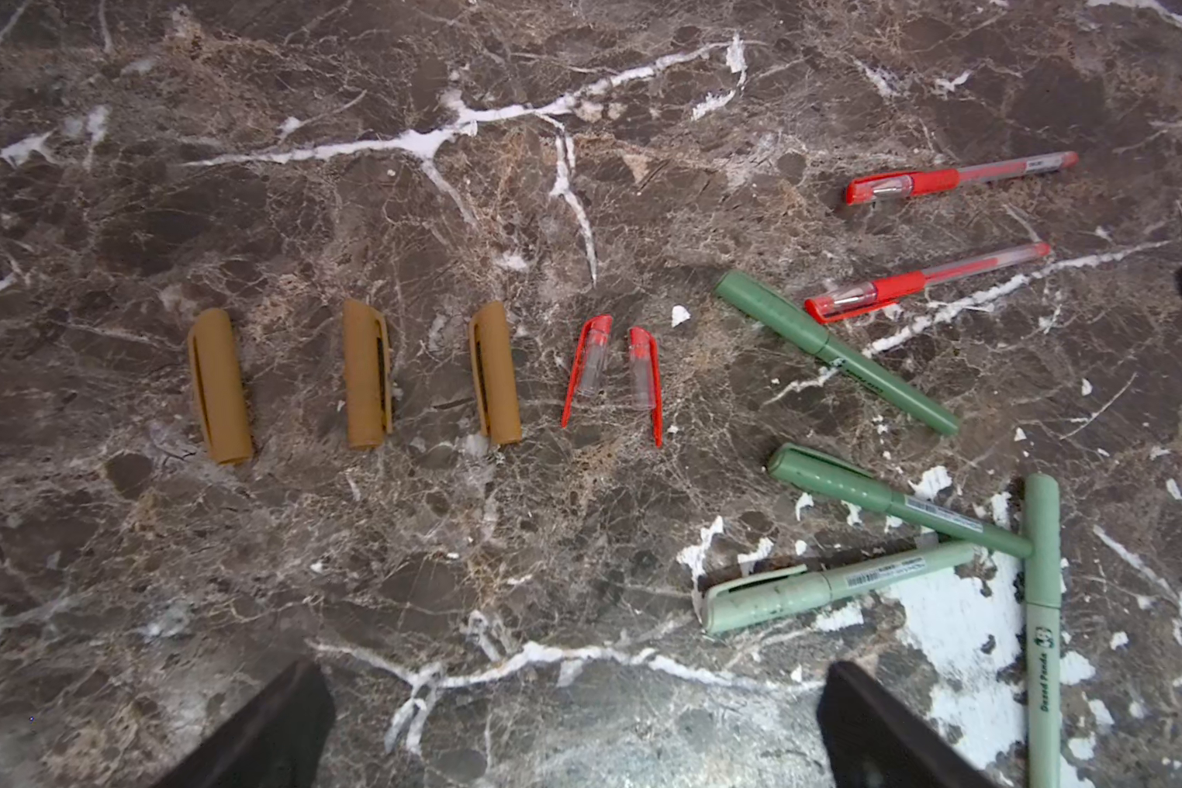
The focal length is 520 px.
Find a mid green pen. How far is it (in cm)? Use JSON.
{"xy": [762, 304], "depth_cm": 24.7}
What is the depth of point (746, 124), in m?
0.276
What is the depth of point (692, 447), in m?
0.243
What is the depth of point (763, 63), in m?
0.284
